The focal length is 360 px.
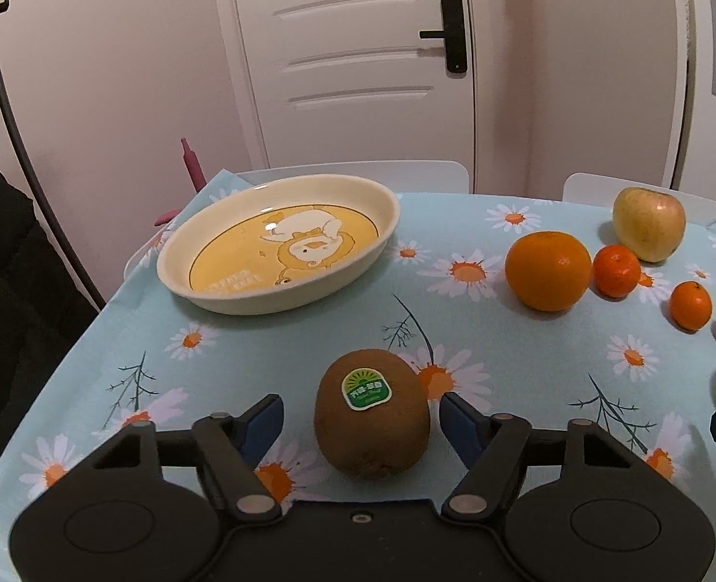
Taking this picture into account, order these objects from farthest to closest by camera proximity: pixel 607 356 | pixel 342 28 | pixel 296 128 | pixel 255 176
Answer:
pixel 296 128
pixel 342 28
pixel 255 176
pixel 607 356

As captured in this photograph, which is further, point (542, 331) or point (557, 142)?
point (557, 142)

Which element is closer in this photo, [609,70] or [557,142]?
[609,70]

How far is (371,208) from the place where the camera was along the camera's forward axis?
318 mm

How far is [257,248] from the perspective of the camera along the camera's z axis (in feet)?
1.01

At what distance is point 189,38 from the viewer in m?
0.83

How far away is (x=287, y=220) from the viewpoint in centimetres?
34.5

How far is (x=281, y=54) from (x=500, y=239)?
1.15m

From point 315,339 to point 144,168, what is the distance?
848 mm

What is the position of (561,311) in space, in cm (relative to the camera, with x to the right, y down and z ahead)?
(13.5, 1.2, 21.2)

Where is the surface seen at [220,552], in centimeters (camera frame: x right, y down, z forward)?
(-2.3, 4.2, 4.4)

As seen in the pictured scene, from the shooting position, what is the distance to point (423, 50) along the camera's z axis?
0.95 m

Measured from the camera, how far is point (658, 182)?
359 mm

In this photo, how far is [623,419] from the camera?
0.465 ft

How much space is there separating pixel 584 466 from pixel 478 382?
0.383ft

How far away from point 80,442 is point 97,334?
0.09 meters

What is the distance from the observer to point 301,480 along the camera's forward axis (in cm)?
14.6

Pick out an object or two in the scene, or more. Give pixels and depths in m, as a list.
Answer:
- yellow oval dish [275,250]: 0.301 m
- brown kiwi [371,414]: 0.131 m
